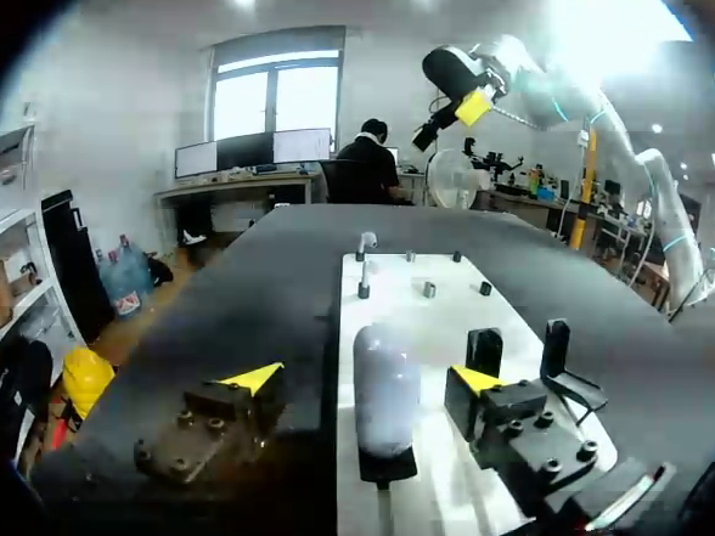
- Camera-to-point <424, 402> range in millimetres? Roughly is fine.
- 121 mm
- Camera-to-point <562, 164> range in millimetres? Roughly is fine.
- 2273 mm
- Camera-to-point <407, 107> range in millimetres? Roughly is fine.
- 2357 mm
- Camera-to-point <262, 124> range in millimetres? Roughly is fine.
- 2487 mm
